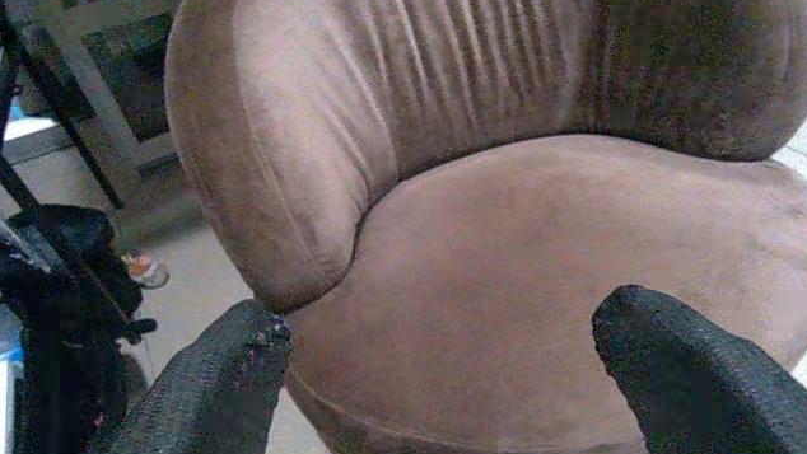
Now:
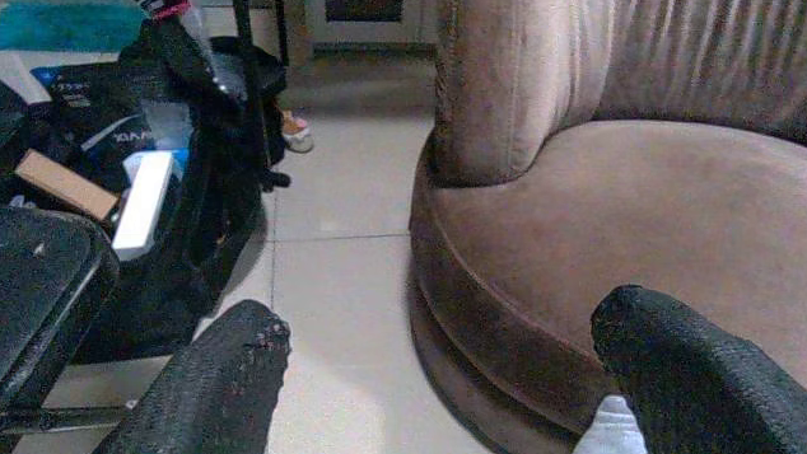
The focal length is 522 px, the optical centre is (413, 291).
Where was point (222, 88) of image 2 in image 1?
[43, 268]
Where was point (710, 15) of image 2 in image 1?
[459, 60]
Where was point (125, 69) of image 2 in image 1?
out of view
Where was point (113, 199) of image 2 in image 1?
out of view
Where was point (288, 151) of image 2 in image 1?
[145, 290]
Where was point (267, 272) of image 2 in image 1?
hidden
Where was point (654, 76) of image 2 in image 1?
[435, 126]
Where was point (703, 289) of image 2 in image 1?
[533, 338]
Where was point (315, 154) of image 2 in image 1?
[173, 283]
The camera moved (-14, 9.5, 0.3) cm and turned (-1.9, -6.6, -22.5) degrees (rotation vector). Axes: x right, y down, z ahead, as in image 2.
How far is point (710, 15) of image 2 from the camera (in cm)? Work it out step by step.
In image 1: (459, 60)
Lens distortion: small
Without the rotation = (459, 60) rotated by (1.9, 6.6, 22.5) degrees = (613, 82)
Parallax in x = 613 - 710 = -97 px
Pixels from centre = 613 - 413 = 200 px
Depth = (focal length * move right - pixels from centre * move ahead) / parallax = (522 * (-14) - 200 * 0.3) / (-97) = (-7308 - 60) / (-97) = -7368 / (-97) = 76.0 cm
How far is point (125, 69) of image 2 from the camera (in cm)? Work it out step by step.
In image 1: out of view, so can't triangulate
Estimated depth: about 97.9 cm
